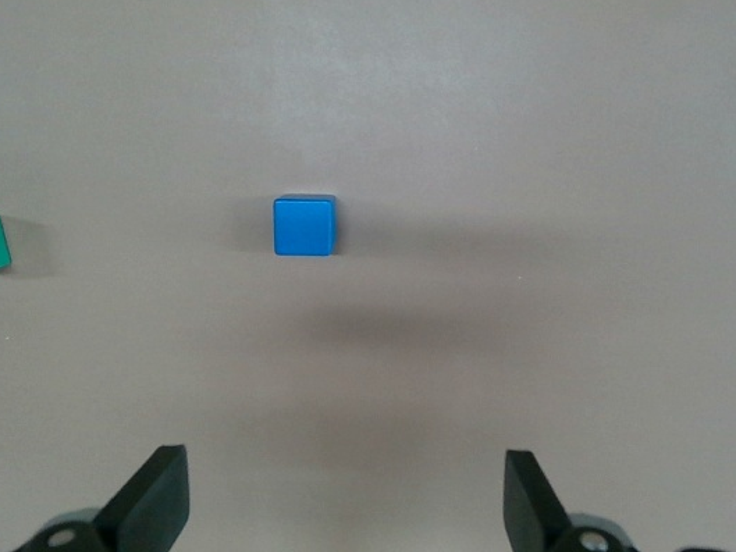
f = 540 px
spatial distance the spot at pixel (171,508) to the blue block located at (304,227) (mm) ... 344
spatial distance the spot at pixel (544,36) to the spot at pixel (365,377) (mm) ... 366
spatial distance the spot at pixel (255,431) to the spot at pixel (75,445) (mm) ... 194
